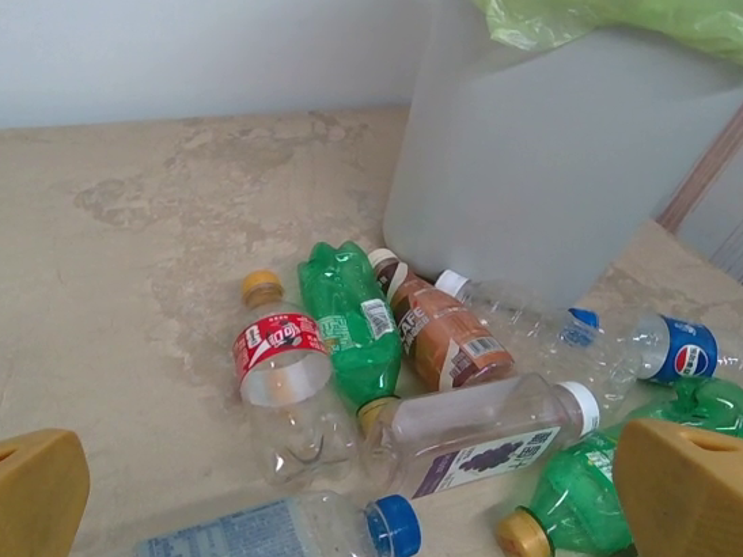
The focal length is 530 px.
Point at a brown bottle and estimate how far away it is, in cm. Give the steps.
Position in the image: (446, 336)
Edges: (403, 344), (457, 300)
Apparent span = sqrt((457 - 403)**2 + (344 - 300)**2) = 70 px
Real span ~ 5.2 cm
Depth = focal length * real span / apparent span = 530 * 5.2 / 70 = 39.4 cm
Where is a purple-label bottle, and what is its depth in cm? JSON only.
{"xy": [476, 432], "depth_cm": 31.0}
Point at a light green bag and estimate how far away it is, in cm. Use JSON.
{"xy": [591, 0], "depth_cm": 29.5}
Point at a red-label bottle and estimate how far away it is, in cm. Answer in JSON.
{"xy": [281, 364], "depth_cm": 32.3}
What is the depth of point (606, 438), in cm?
33.9
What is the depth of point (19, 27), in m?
0.524
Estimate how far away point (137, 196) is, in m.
0.511
